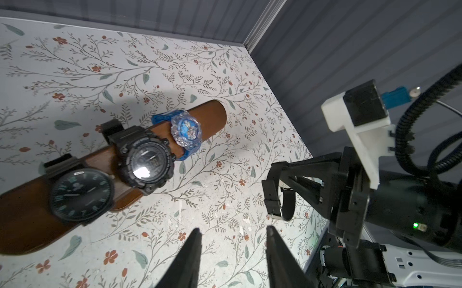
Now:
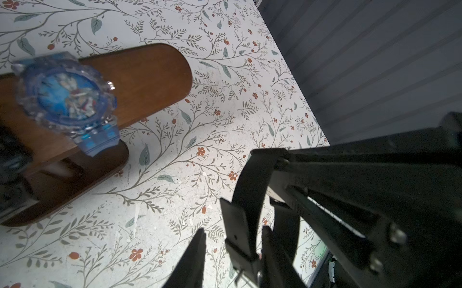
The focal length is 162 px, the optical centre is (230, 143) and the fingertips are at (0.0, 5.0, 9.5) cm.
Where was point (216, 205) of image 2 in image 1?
[232, 203]
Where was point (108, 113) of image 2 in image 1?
[200, 137]
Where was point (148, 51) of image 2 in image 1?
[208, 104]
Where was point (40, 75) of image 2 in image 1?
[180, 122]
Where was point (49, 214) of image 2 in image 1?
[129, 206]
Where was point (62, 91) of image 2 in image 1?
[186, 128]
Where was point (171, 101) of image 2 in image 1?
[216, 130]
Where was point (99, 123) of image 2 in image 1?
[198, 142]
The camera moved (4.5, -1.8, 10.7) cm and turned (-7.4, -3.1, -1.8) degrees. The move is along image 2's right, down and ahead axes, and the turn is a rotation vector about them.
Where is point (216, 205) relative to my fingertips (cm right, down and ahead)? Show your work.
Match in image 1: (232, 203)
Lens distortion: small
Corrected for the turn = (232, 203) rotated by (7.4, 3.1, 1.8) degrees = (239, 180)
Disparity in y = 180 - 205 = -25 px
Pixels from centre = 180 - 143 = 37 px
Depth = (focal length · move down - pixels from centre · move ahead) / disparity = (162 · (-1.8) - 37 · 10.7) / (-25) = (-291.6 - 395.9) / (-25) = -687.5 / (-25) = 27.5 cm
Right of the camera ≈ -2.5 cm
Down from the camera ≈ 9.8 cm
From the fingertips = (right, down, depth) - fingertips = (-2.5, 9.8, 27.5) - (0.0, 5.0, 9.5) = (-2.5, 4.8, 18.0) cm
If I closed now, would that point be between the fingertips? no
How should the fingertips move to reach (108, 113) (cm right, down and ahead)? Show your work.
Match in image 1: (200, 137)
Lens distortion: small
Corrected for the turn = (200, 137) rotated by (7.4, 3.1, 1.8) degrees = (209, 115)
Disparity in x = 209 - 108 = 101 px
Pixels from centre = 209 - 230 = -21 px
Depth = (focal length · move right - pixels from centre · move ahead) / disparity = (162 · 4.5 - (-21) · 10.7) / 101 = (729 - (-224.7)) / 101 = 953.7 / 101 = 9.4 cm
Right of the camera = (x - centre x) · depth / focal length = (108 - 230) · 9.4 / 162 = -7.1 cm
Down from the camera = (y - centre y) · depth / focal length = (113 - 143) · 9.4 / 162 = -1.7 cm
From the fingertips = (right, down, depth) - fingertips = (-7.1, -1.7, 9.4) - (0.0, 5.0, 9.5) = (-7.1, -6.7, -0.1) cm
If I closed now, would that point be between the fingertips? no
